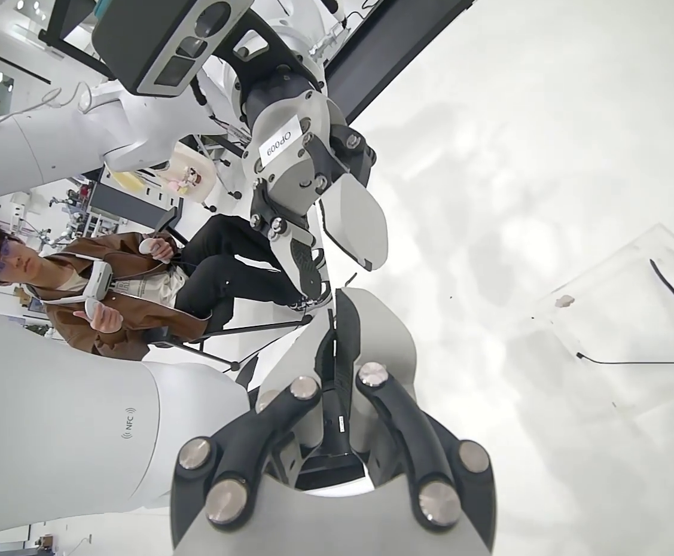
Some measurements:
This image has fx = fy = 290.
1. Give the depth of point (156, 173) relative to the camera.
Around 169.0 cm.
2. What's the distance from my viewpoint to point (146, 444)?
Around 36.3 cm.
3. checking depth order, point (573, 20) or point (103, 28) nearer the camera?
Point (103, 28).
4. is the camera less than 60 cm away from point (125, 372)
Yes.
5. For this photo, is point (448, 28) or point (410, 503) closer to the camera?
Point (410, 503).
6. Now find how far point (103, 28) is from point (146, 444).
Around 43.4 cm.
